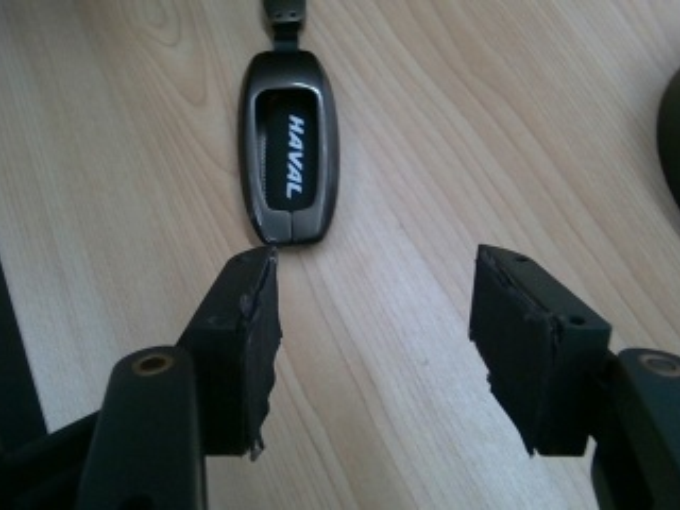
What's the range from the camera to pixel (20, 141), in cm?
20.1 centimeters

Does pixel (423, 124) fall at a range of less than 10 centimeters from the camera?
no

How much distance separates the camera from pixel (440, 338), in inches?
7.1 inches

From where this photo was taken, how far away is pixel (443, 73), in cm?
21.9 centimeters

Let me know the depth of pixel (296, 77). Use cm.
19.3 centimeters

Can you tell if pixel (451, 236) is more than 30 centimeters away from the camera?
no

